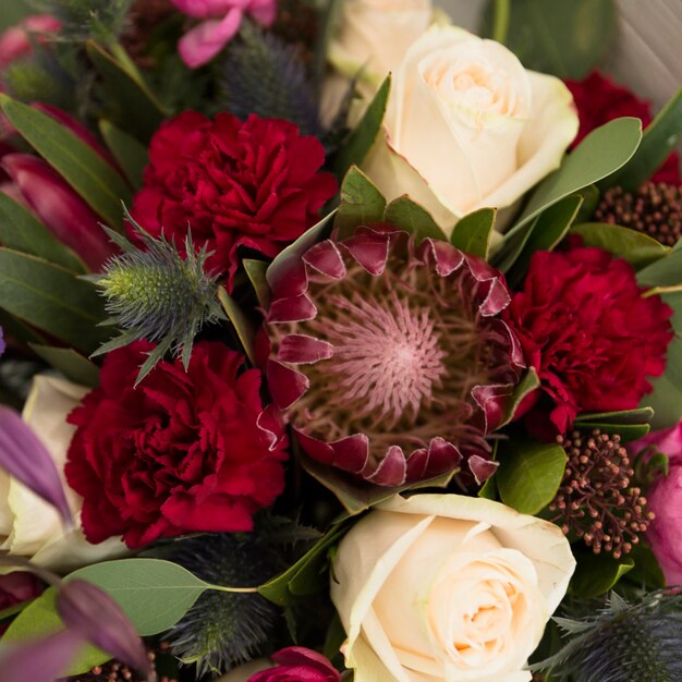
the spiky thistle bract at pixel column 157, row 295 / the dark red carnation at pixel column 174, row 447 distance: 4.1 centimeters.
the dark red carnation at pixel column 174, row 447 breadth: 5.8 centimeters.
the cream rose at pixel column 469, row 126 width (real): 6.3 centimeters.
